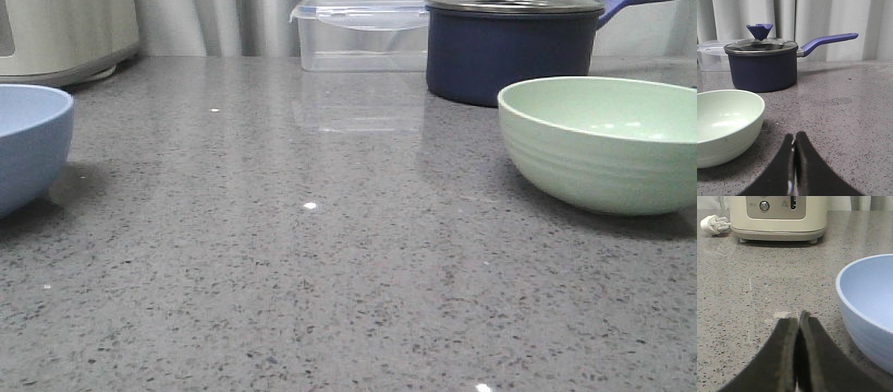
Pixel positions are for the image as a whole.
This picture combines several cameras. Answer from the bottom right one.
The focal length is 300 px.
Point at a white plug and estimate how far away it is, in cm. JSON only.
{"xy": [714, 225], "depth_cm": 48.9}
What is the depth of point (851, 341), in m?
0.250
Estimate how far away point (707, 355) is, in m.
0.233
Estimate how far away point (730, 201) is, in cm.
43.9
